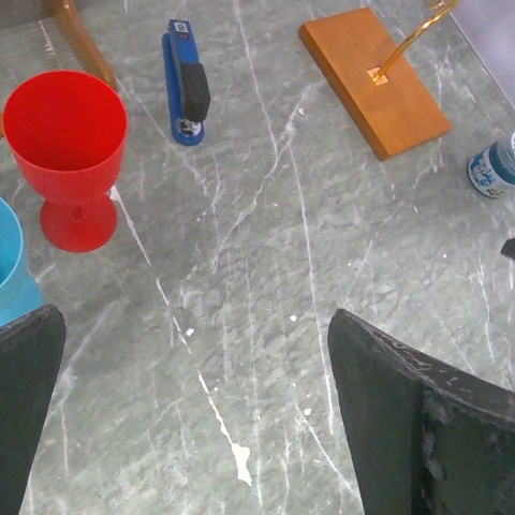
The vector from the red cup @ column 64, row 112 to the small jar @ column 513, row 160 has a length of 519mm.
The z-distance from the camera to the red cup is 354mm.
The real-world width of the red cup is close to 78mm.
